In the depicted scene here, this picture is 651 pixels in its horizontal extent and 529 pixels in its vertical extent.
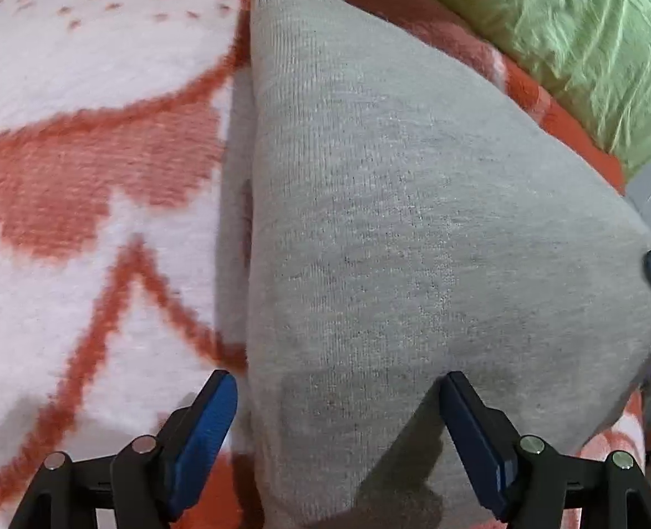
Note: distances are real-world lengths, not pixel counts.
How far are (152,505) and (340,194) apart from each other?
0.344 feet

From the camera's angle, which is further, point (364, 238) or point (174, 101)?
point (174, 101)

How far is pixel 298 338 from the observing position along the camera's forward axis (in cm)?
10.3

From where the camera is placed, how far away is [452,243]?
117 mm

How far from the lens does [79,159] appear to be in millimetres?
121

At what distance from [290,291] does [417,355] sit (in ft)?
0.151

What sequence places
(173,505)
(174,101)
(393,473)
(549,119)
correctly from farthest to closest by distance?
(549,119)
(174,101)
(393,473)
(173,505)

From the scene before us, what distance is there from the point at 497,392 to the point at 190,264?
0.136 metres

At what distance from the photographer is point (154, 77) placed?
145 millimetres

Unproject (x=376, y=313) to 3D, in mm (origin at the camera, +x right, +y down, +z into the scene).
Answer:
(16, 15, 106)

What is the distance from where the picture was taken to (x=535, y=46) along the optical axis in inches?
10.10

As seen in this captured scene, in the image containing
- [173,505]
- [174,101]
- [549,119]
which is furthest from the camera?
[549,119]

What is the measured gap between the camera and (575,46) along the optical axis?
25.8cm

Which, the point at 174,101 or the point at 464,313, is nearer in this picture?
the point at 464,313

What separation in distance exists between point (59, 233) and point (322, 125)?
118 mm

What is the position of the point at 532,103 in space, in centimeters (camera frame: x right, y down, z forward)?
(22.6, -18.2, 29.7)

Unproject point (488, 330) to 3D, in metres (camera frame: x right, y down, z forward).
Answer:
(0.060, 0.024, 0.114)

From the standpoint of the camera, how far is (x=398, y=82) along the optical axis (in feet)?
0.442

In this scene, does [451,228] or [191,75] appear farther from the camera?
[191,75]

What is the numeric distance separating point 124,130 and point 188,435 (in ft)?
0.454

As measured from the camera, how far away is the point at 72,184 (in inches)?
4.66

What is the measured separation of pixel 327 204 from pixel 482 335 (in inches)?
2.86

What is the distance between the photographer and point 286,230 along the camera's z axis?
0.373 ft
